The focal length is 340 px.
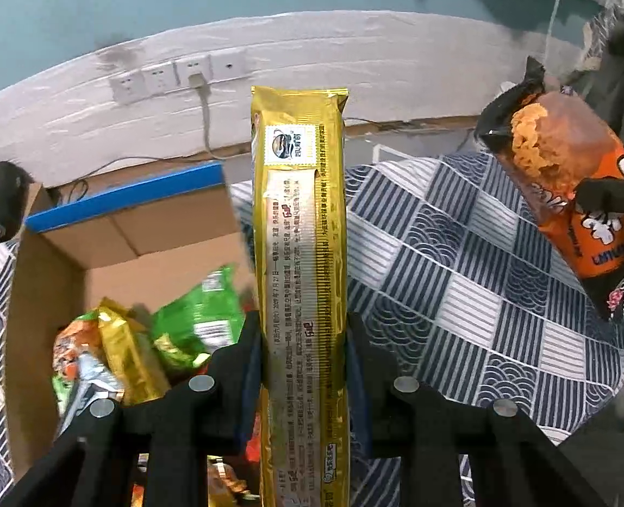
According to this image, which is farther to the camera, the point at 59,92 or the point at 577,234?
the point at 59,92

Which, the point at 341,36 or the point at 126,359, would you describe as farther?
the point at 341,36

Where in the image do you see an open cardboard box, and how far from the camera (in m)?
(48, 292), 0.268 m

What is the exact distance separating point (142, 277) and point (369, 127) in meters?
0.871

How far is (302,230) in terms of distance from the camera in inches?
4.42

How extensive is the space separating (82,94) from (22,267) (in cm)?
63.3

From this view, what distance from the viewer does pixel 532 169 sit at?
146 mm

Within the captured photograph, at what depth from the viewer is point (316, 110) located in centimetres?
12.0

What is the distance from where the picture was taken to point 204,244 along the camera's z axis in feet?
1.207

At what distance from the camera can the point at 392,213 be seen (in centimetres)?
40.2

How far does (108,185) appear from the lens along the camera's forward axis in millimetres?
872

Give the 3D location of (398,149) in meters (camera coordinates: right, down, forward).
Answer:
(0.275, -0.327, 0.996)

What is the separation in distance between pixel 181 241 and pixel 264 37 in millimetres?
580

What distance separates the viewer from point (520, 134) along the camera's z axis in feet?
0.450

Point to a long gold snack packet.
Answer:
(303, 302)

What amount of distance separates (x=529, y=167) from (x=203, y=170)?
25.2 centimetres

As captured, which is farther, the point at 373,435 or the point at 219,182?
the point at 219,182

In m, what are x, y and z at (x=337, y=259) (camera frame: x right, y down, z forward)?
(0.009, 0.002, 0.112)

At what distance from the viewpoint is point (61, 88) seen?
0.575m
